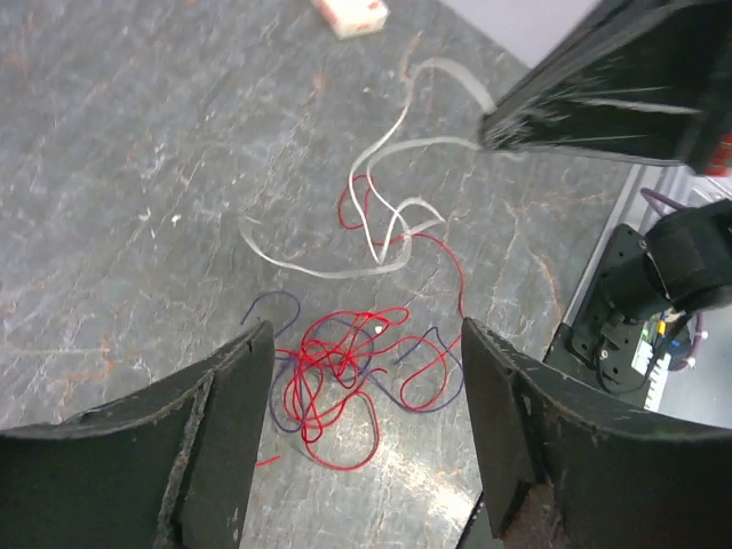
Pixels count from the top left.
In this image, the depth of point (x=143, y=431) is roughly 65 millimeters.
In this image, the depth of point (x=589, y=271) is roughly 504 millimeters.
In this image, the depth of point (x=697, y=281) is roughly 373 millimeters.
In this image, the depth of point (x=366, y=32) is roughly 555 millimeters.
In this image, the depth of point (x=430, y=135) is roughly 518 millimeters.
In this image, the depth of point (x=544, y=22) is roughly 609 millimeters.
